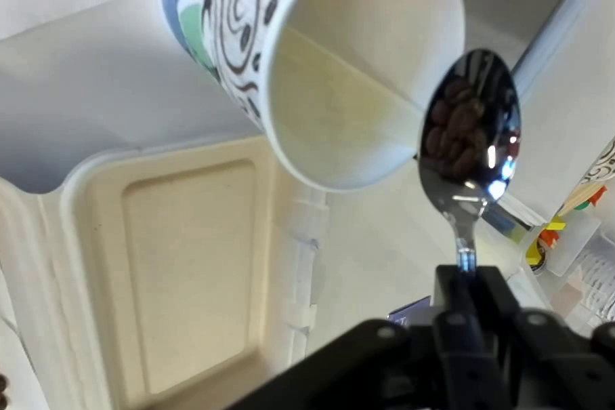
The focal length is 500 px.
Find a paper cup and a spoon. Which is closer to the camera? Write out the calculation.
Paper cup: at (330, 66), depth ≈ 20.8 cm
Spoon: at (471, 126), depth ≈ 15.8 cm
Depths: 15.8 < 20.8
Closer to the camera: spoon
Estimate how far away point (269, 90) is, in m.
0.147
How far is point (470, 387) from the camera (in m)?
0.092
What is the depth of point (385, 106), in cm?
21.1
